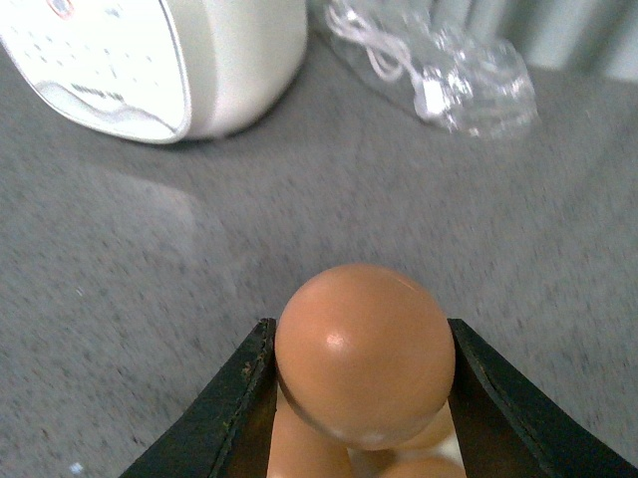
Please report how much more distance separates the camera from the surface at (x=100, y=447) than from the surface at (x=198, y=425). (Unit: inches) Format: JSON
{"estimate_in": 6.3}
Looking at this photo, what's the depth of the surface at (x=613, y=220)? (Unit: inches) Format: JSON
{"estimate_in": 14.2}
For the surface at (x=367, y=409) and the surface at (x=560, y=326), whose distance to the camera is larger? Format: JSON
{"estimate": "surface at (x=560, y=326)"}
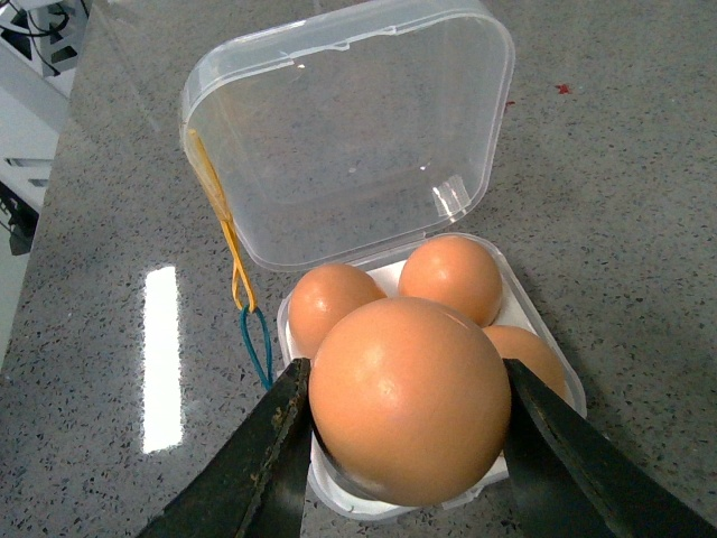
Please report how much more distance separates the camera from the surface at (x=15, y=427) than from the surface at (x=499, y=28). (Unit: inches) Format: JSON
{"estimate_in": 3.9}
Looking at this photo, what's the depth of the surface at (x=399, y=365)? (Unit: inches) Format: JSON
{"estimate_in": 3.2}
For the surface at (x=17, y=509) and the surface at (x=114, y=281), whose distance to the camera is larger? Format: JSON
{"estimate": "surface at (x=114, y=281)"}
